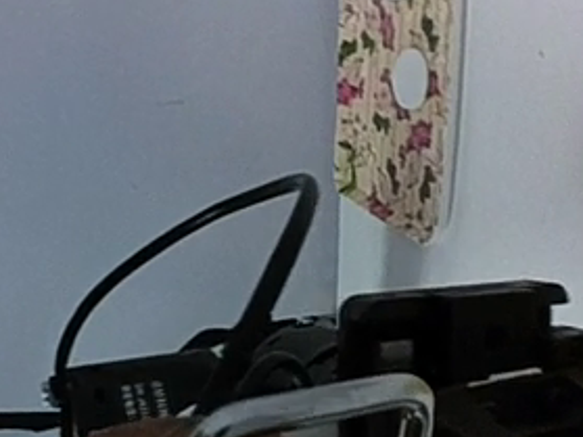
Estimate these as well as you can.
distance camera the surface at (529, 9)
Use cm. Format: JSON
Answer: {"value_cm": 49.4}
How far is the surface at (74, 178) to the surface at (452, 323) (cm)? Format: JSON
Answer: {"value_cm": 63.0}
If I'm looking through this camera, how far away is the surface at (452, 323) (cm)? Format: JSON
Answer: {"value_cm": 18.0}
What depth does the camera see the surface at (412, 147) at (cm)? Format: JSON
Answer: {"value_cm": 65.9}
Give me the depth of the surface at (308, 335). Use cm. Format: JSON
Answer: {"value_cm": 26.0}
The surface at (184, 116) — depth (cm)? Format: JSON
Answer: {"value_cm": 77.3}
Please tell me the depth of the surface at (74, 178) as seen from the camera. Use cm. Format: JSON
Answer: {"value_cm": 74.4}
